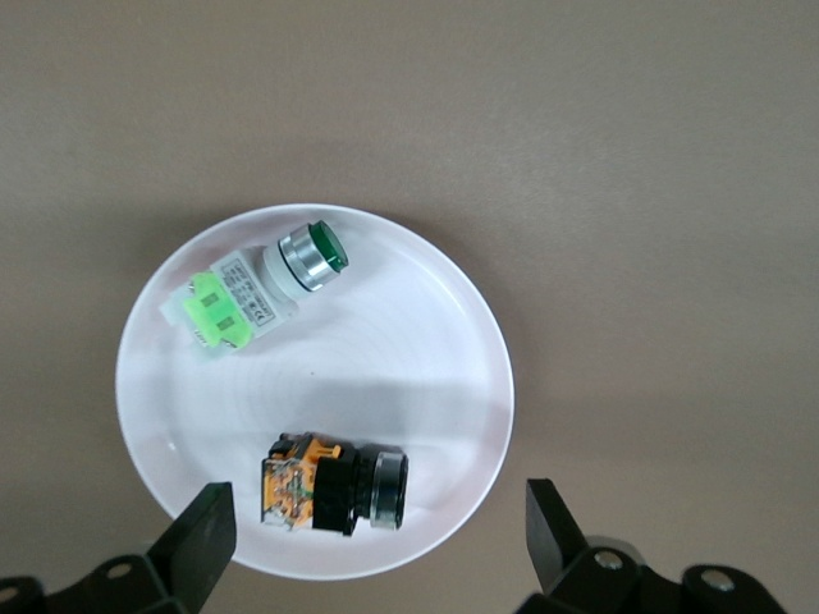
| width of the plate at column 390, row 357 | 185 mm. |
